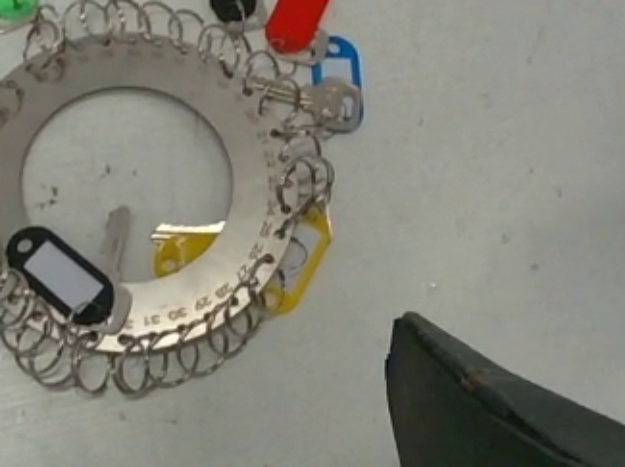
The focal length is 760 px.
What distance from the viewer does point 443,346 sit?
124 millimetres

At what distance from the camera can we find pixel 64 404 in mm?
273

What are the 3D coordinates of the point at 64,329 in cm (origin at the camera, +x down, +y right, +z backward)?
(3.7, -9.5, -28.0)

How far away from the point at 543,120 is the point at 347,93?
0.097 m

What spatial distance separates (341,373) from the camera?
309 mm

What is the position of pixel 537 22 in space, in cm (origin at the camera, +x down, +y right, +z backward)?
(-10.5, 11.0, -39.2)

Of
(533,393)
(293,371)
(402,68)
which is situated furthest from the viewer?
(402,68)

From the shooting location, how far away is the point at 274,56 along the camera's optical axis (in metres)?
0.344

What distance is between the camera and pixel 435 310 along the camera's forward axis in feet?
1.083

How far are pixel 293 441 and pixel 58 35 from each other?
197mm

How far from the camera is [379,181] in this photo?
1.118 ft

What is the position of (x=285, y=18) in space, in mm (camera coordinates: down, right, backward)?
(-97, -13, -341)

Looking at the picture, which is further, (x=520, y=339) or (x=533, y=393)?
(x=520, y=339)

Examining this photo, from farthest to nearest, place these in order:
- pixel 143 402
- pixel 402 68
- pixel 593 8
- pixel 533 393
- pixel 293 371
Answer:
pixel 593 8, pixel 402 68, pixel 293 371, pixel 143 402, pixel 533 393

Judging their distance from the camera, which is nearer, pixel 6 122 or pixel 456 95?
pixel 6 122

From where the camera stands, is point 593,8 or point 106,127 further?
point 593,8

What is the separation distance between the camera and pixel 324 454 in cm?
29.7

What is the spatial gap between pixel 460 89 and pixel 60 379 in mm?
224

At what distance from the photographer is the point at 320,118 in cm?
34.1

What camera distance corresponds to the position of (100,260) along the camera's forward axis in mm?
294

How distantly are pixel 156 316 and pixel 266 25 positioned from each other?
0.143 meters

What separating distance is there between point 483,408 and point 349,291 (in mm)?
223

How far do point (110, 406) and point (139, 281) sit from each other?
0.050 metres
